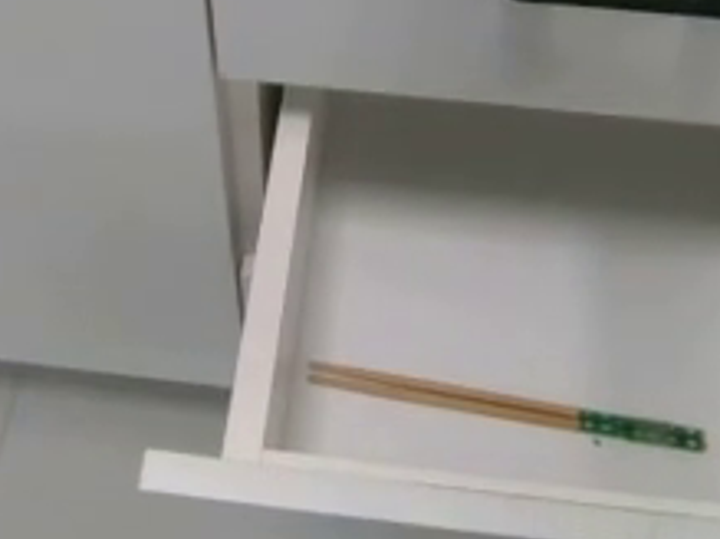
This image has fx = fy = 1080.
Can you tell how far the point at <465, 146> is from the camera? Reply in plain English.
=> Maybe 80.3 cm.
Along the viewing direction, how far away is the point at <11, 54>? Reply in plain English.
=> I'd say 47.7 cm.
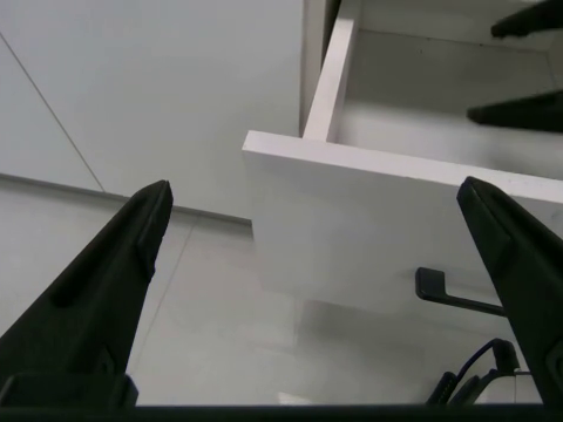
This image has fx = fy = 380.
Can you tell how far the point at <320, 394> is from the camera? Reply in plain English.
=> Maybe 66.9 cm.
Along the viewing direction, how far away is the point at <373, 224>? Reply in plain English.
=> I'd say 31.2 cm.
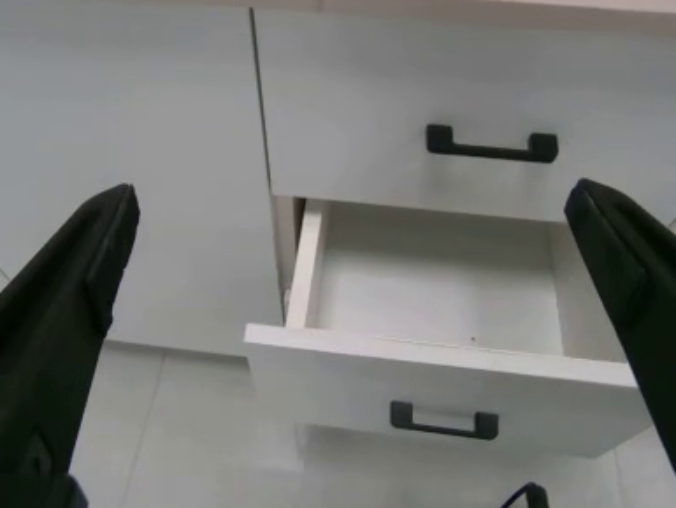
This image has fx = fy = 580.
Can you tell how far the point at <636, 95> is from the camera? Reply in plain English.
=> Maybe 38.8 cm.
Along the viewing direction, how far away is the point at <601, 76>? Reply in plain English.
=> I'd say 37.6 cm.
